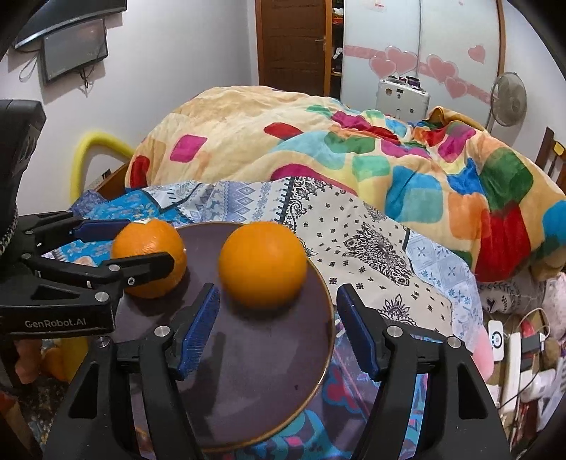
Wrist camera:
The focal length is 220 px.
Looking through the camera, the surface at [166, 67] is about 1.061 meters away.
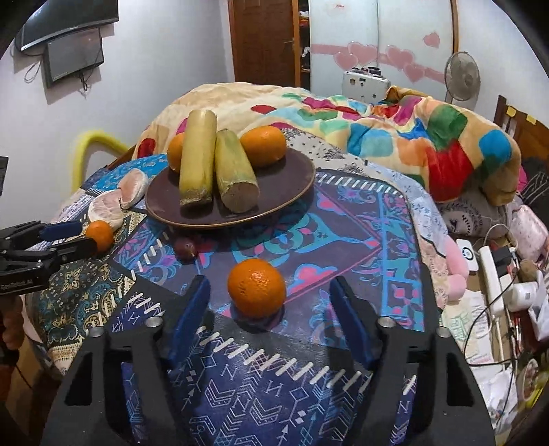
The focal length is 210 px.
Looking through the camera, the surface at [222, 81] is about 2.183 meters away.
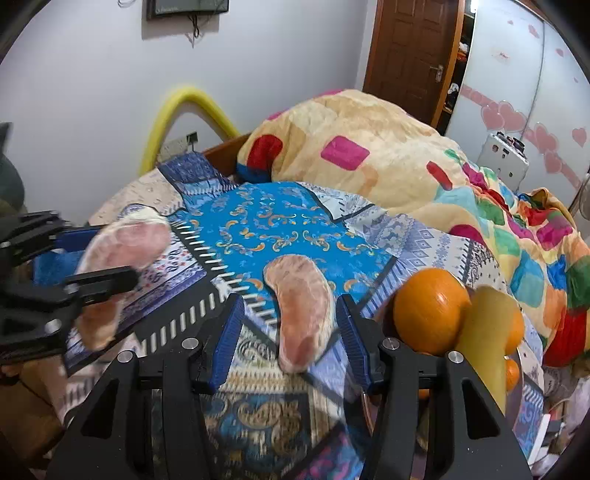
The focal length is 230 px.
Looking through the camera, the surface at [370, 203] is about 0.374 meters away.
